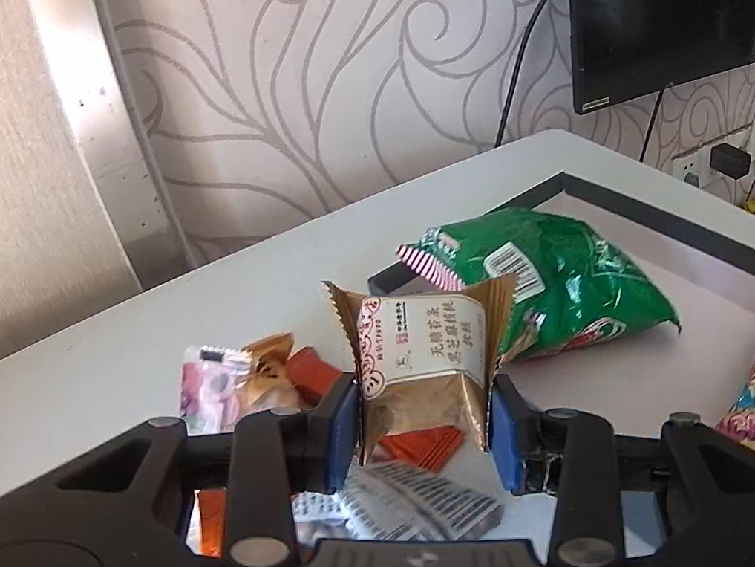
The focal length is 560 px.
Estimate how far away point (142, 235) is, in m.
0.45
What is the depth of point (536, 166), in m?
0.50
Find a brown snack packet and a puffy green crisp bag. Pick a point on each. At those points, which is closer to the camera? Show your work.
Brown snack packet: pixel (424, 353), depth ≈ 14.4 cm
Puffy green crisp bag: pixel (580, 292), depth ≈ 26.5 cm
Compare the depths: 14.4 < 26.5
Closer: brown snack packet
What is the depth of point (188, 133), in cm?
49.5
